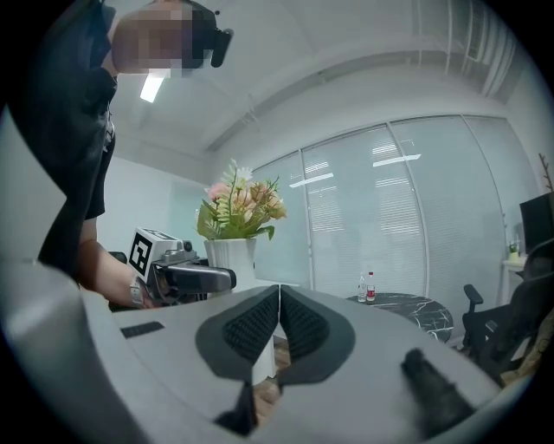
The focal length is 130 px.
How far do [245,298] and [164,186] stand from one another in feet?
9.077

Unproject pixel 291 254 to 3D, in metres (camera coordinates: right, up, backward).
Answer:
(0.152, -0.378, -1.456)

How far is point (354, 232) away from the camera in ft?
3.716

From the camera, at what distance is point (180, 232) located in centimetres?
200.0

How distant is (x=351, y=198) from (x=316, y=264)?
2.511ft

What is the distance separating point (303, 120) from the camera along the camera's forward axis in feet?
5.140

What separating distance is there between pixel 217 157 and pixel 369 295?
11.429 feet

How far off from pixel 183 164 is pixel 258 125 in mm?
1667

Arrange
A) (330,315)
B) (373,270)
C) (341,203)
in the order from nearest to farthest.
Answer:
(330,315), (373,270), (341,203)

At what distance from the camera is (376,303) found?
74.5 cm

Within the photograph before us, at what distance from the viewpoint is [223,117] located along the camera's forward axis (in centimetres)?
189.9

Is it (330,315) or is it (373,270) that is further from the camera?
(373,270)

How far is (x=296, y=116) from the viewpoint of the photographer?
1638 mm

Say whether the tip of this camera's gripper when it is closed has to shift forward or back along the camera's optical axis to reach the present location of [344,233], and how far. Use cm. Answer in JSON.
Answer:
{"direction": "forward", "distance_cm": 107.7}

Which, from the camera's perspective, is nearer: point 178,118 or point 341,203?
point 341,203

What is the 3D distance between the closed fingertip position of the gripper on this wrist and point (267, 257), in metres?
1.584

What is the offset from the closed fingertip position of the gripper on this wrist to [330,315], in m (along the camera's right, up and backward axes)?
(0.038, -0.003, 0.042)

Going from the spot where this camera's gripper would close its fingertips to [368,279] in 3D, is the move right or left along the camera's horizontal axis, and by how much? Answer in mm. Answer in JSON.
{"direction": "right", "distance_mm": 721}

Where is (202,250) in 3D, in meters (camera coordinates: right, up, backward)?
(-1.434, -0.552, -2.272)

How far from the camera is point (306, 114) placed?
1545mm

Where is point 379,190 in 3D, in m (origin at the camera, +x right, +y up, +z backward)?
(0.962, 0.293, -1.039)

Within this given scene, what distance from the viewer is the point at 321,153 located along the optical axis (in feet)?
4.575

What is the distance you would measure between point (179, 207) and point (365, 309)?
2722 mm

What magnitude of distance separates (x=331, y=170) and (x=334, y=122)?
678 millimetres

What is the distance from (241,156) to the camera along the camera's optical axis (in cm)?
219.0

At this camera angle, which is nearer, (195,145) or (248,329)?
(248,329)

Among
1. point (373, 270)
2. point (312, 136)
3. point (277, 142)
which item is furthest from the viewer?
point (277, 142)
